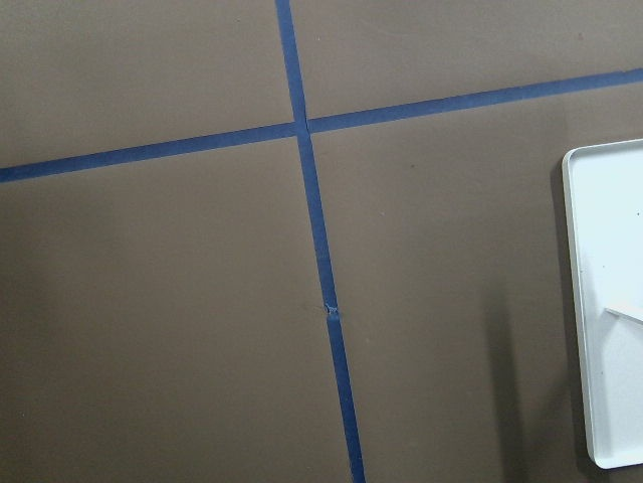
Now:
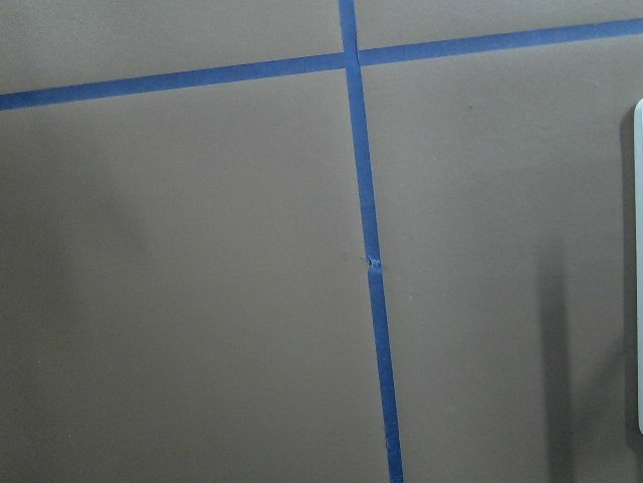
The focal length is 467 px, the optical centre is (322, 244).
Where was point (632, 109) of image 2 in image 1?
[560, 161]
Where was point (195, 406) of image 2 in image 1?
[171, 450]
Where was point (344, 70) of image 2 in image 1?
[295, 138]
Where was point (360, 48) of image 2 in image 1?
[309, 118]
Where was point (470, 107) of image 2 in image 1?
[412, 165]
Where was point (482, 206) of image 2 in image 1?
[428, 255]
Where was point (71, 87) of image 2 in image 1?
[48, 162]
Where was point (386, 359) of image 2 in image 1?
[347, 399]
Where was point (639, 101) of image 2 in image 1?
[566, 153]
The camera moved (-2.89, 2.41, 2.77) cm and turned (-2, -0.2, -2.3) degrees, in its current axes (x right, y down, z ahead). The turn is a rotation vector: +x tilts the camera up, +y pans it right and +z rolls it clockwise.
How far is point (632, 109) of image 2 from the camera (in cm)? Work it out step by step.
Same point in image 1: (560, 161)
Lens distortion: small
Corrected for the turn = (560, 161) rotated by (2, 0.2, 2.3) degrees = (567, 154)
Disparity in x = 567 - 632 = -65 px
Pixels from centre = 567 - 322 = 245 px
Depth = (focal length * move right - pixels from centre * move ahead) / disparity = (467 * (-2.89) - 245 * 2.77) / (-65) = (-1349.63 - 678.65) / (-65) = -2028.28 / (-65) = 31.2 cm
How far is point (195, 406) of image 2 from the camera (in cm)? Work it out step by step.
Same point in image 1: (171, 450)
Lens distortion: small
Corrected for the turn = (171, 450) rotated by (2, 0.2, 2.3) degrees = (167, 425)
Disparity in x = 167 - 195 = -28 px
Pixels from centre = 167 - 322 = -155 px
Depth = (focal length * move right - pixels from centre * move ahead) / disparity = (467 * (-2.89) - (-155) * 2.77) / (-28) = (-1349.63 - (-429.35)) / (-28) = -920.28 / (-28) = 32.9 cm
